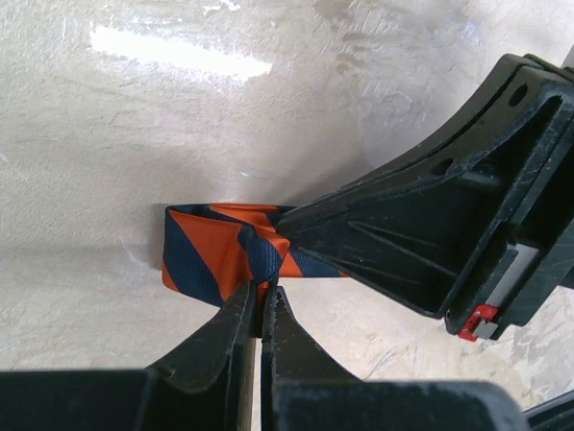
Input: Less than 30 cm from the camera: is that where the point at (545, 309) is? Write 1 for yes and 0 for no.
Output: 0
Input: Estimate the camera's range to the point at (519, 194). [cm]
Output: about 13.8 cm
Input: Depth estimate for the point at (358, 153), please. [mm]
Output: about 230 mm
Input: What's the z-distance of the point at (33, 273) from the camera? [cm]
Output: about 16.3 cm
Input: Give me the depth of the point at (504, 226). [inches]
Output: about 5.6 in
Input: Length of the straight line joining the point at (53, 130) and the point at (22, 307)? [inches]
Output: about 2.9 in
